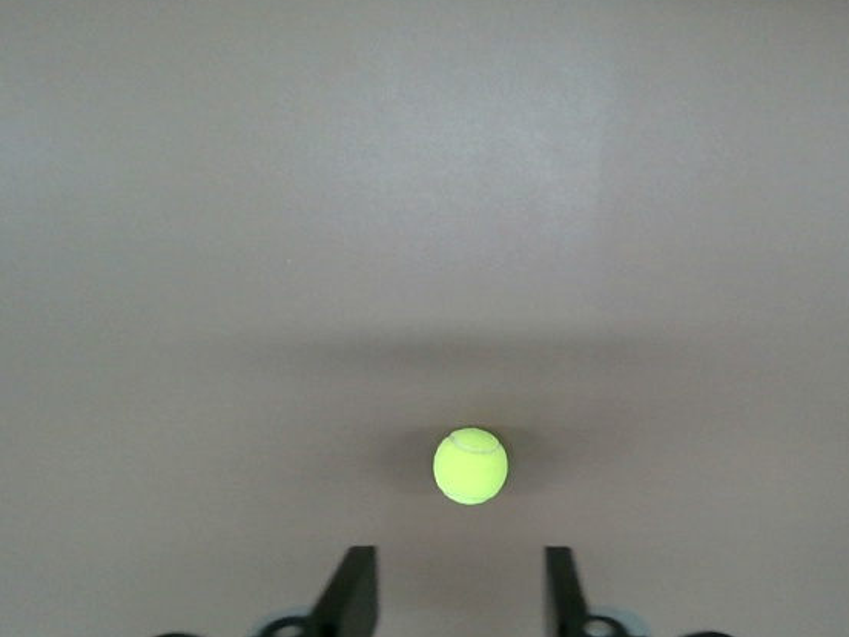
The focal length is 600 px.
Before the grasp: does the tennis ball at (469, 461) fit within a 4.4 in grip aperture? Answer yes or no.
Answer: yes
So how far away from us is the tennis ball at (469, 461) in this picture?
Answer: approx. 46.5 cm
